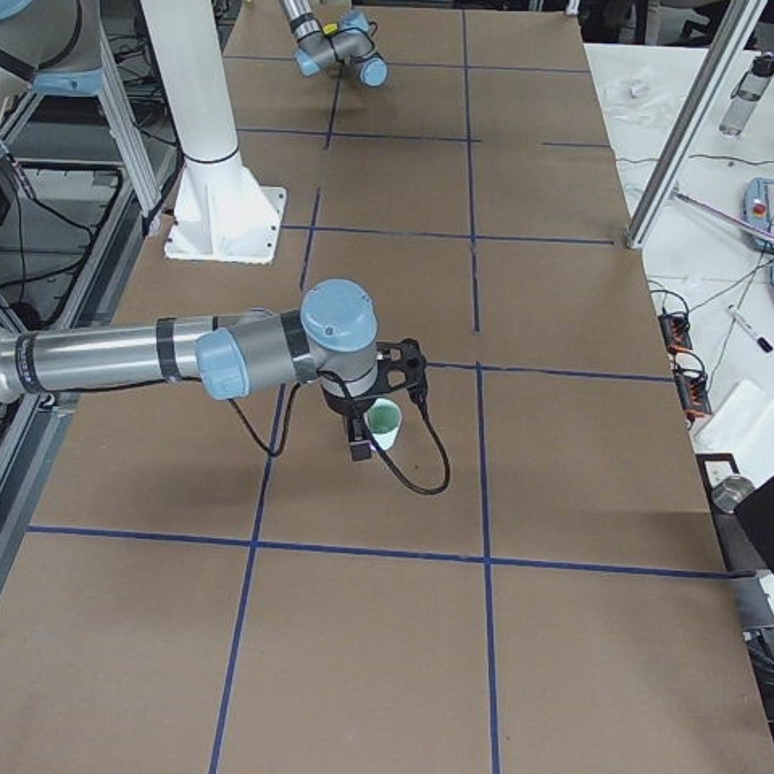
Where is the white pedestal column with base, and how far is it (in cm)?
(224, 213), 138.3 cm
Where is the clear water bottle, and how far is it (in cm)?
(749, 91), 181.9 cm
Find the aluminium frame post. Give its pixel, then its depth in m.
(739, 28), 1.016 m
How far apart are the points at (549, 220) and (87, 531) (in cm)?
124.7
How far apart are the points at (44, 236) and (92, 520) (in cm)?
189.9
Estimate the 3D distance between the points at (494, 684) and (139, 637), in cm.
55.4
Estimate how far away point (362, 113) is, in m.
1.778
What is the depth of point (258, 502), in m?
1.066
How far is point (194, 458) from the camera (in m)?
1.118
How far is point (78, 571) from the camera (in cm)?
99.8
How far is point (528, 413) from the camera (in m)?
1.177
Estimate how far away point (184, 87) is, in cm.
113.7
